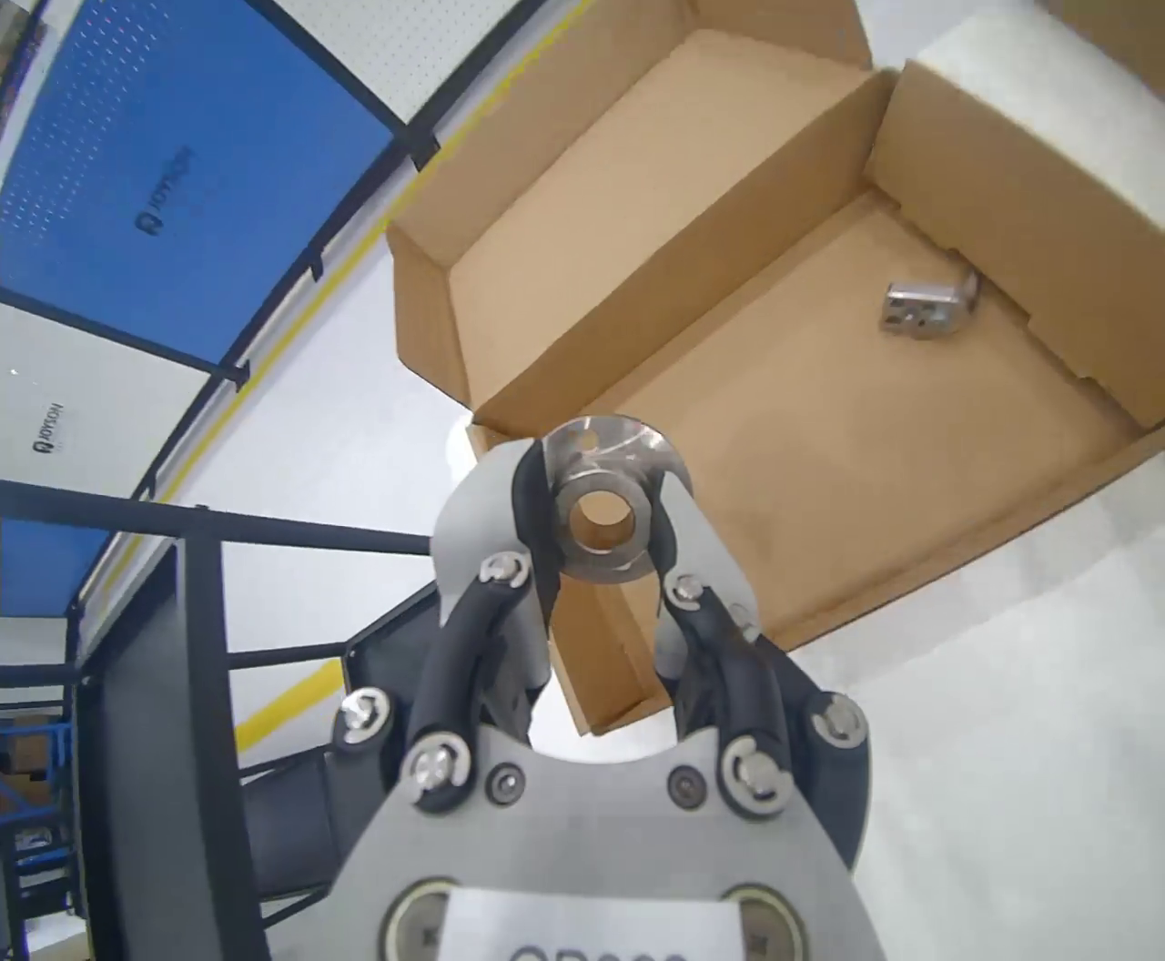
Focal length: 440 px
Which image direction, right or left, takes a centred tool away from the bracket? Left
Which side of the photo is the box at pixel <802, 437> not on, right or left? Left
